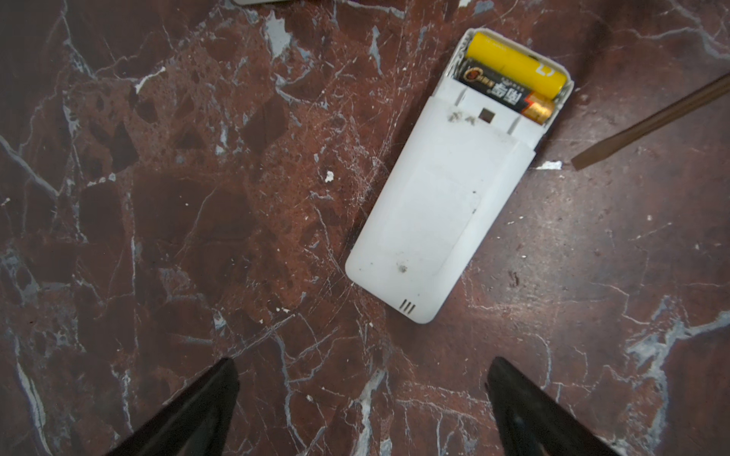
Input: Which way, right or left, must a person slide the black battery @ column 492, row 84 in this image to put it in line with the gripper? Format: JSON
Output: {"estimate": "left"}
Input: keeping the gripper still, which horizontal direction in the frame should the yellow battery @ column 530, row 73 go to line up with it? Format: JSON
Output: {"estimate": "left"}
Input: Based on this camera view, which vertical direction (down or up) increases the gripper's clearance from the yellow battery @ column 530, row 73? Format: JSON
Output: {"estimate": "down"}
